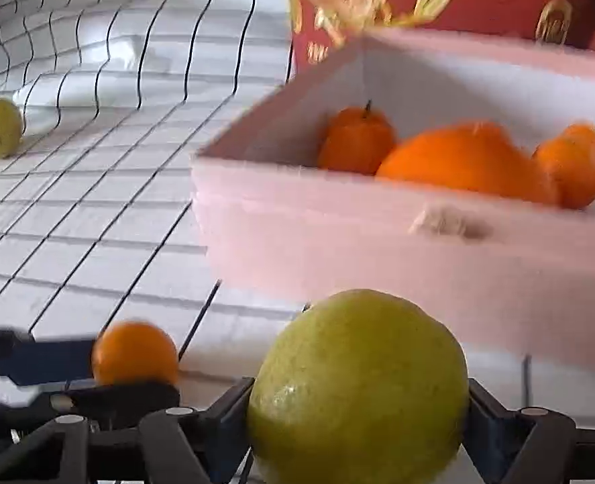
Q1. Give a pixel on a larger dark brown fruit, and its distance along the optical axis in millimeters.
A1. There isn't a larger dark brown fruit in this view.

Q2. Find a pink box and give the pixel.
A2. (x=450, y=279)

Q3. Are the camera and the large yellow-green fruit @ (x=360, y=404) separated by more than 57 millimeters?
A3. Yes.

